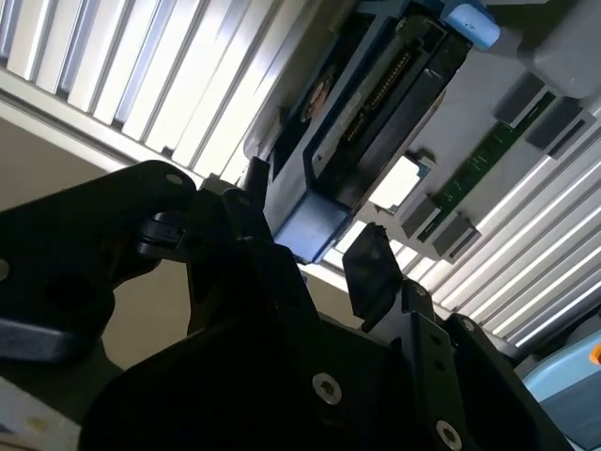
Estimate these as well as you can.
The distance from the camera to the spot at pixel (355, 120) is 129 millimetres.
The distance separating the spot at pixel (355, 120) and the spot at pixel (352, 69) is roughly 39 millimetres.
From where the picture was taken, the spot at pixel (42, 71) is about 256 millimetres away.
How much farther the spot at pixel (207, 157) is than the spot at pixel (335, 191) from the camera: 154 millimetres.
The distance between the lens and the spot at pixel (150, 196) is 88 millimetres.
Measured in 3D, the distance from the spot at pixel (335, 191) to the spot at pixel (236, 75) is 166 millimetres.
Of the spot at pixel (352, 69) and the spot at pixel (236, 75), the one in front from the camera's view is the spot at pixel (352, 69).
